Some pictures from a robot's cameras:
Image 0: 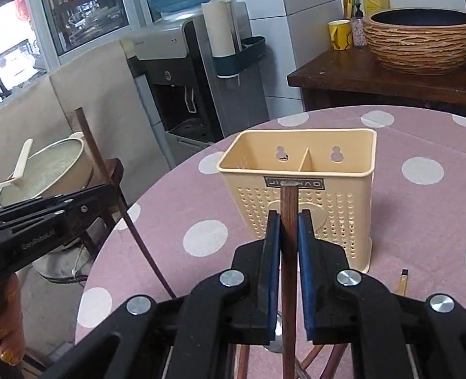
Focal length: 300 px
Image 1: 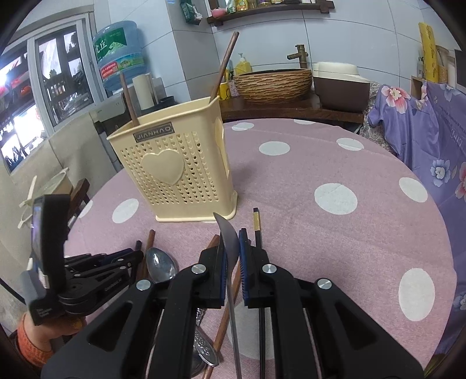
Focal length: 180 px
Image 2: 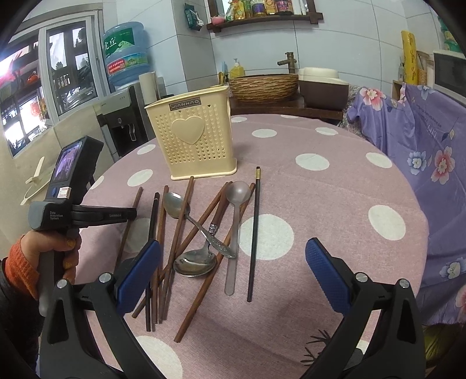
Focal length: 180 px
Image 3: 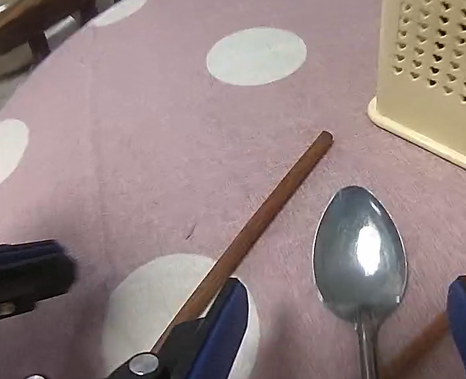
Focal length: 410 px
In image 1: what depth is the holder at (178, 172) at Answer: 20.2 cm
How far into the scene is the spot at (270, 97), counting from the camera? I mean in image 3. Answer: 23.4 cm
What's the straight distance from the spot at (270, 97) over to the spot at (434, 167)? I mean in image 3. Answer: 10.3 cm
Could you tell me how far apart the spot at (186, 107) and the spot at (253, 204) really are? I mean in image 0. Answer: 83.7 cm
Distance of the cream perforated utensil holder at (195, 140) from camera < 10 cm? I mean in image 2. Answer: No
